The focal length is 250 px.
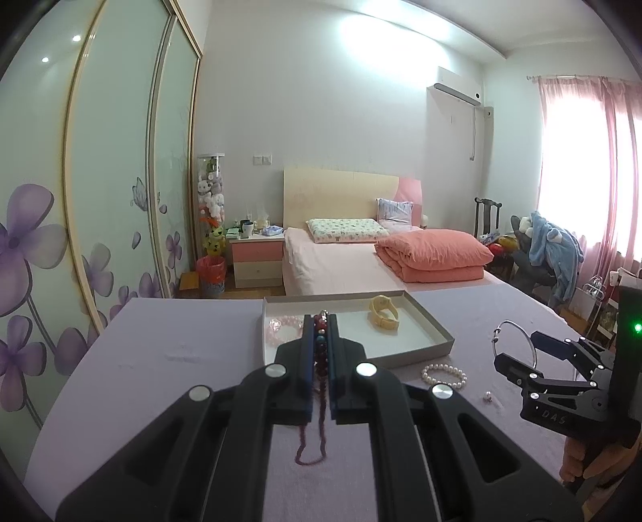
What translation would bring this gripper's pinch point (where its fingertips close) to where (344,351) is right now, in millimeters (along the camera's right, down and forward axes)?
(10, 0, -39)

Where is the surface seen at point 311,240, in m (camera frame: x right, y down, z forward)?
(-0.070, -0.177, 2.006)

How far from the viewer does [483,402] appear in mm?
272

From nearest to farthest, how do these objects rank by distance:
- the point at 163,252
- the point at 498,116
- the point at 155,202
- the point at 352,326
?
the point at 352,326 < the point at 155,202 < the point at 163,252 < the point at 498,116

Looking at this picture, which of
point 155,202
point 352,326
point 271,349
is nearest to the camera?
point 271,349

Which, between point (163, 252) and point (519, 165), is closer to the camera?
point (163, 252)

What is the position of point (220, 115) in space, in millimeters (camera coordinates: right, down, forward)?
(-922, -1361, 1864)

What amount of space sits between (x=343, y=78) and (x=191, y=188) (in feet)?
6.000

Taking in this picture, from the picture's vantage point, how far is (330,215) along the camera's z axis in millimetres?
2350

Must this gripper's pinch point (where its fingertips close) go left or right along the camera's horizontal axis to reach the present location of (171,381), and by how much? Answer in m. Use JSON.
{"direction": "left", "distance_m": 0.226}

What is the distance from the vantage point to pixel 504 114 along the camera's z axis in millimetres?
2028

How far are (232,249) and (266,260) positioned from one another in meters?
0.306

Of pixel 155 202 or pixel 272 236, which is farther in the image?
pixel 272 236

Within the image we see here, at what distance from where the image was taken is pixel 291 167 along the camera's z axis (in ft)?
7.198

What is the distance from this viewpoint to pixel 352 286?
133.4 cm

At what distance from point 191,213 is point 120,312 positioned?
6.102 ft

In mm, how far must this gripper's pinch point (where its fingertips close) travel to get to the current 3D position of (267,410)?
72

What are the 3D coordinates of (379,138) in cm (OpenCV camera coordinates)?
(60.8, -127.1, 226.1)

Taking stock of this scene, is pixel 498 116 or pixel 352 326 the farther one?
pixel 498 116

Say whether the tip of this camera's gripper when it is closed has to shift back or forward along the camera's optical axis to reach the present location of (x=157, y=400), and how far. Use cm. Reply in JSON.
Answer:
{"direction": "forward", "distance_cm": 12.2}

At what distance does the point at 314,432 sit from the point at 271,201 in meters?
2.205

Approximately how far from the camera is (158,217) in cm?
133.5

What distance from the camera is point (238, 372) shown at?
339mm

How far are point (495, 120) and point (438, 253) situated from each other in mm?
2569

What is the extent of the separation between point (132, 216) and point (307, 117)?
1.765 m

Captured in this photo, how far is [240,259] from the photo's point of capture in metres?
2.025

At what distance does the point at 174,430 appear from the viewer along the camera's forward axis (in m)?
0.048
